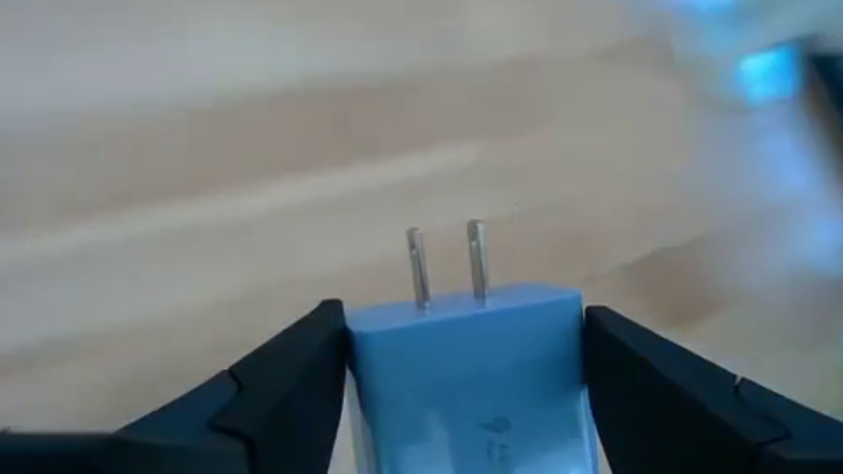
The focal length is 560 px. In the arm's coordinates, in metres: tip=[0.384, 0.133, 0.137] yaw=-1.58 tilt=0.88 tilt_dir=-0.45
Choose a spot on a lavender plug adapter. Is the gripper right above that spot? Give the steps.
Lavender plug adapter: at (467, 389)
Where the gripper would land: (461, 328)
Error right in the picture ≈ -0.004 m
Error up in the picture ≈ -0.013 m
Picture right, in the arm's axes = (cos(yaw), sin(yaw)) = (cos(-1.58), sin(-1.58)) = (-0.009, -1.000)
Picture up, in the arm's axes = (-sin(yaw), cos(yaw)) = (1.000, -0.009)
Move = error right × picture right + error up × picture up = -0.004 × (-0.009, -1.000) + (-0.013) × (1.000, -0.009) = (-0.013, 0.004) m
Goal = tip + move = (0.384, 0.133) + (-0.013, 0.004) = (0.371, 0.137) m
Distance to move = √((-0.013)² + 0.004²) = 0.014 m
Lined up (within 0.02 m)? 0.014 < 0.02, so yes
